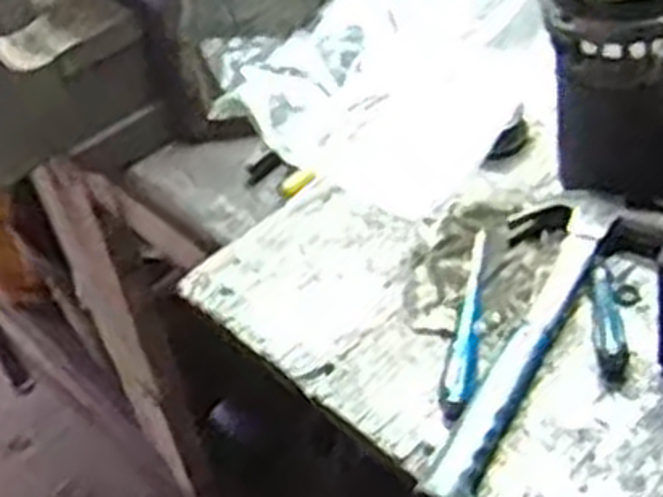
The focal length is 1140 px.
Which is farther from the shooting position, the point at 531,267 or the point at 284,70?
the point at 284,70

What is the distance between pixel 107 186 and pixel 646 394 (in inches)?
25.96

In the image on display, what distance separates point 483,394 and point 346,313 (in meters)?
0.163

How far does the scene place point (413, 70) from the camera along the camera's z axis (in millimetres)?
1129

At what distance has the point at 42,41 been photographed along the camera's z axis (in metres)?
1.132

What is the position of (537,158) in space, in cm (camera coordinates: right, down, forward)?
(19.7, -8.6, 108.1)

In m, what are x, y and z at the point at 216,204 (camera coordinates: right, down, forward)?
(-0.110, -0.042, 1.149)

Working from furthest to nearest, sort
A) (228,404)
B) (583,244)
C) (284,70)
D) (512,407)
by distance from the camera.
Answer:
(228,404), (284,70), (583,244), (512,407)

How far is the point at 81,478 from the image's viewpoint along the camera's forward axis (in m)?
2.008

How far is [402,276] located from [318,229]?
0.103 m

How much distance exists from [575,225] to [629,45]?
6.41 inches

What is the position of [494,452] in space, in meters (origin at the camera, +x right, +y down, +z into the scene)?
(0.122, 0.153, 0.839)

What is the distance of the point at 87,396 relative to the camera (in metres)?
2.110

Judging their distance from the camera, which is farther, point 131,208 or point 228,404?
point 228,404

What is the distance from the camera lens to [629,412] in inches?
33.55

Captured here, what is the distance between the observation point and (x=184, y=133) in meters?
1.209

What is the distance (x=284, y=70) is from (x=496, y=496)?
531mm

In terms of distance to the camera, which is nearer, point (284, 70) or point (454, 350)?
point (454, 350)

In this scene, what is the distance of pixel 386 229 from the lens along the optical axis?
1046mm

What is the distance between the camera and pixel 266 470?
173.9 cm

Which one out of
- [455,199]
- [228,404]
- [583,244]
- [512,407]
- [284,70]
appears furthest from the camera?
[228,404]

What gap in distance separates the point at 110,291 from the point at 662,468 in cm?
96.2

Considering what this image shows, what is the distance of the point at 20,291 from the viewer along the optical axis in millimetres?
2173
